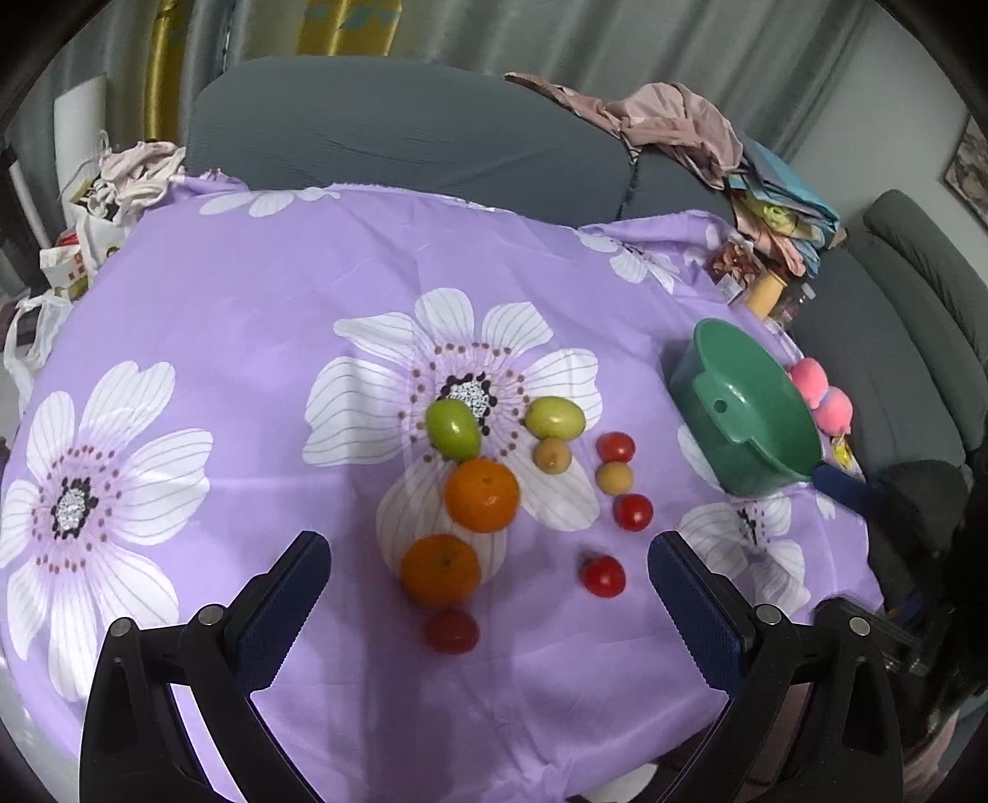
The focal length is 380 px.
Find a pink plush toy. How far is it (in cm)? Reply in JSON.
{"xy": [807, 386], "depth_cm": 52.7}
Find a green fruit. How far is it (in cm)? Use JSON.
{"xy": [451, 425], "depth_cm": 24.3}
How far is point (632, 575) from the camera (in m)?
0.24
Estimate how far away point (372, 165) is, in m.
0.45
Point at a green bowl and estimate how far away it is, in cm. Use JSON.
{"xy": [773, 441], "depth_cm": 37.6}
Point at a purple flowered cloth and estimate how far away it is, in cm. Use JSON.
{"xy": [238, 388], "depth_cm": 22.8}
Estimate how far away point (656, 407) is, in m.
0.32
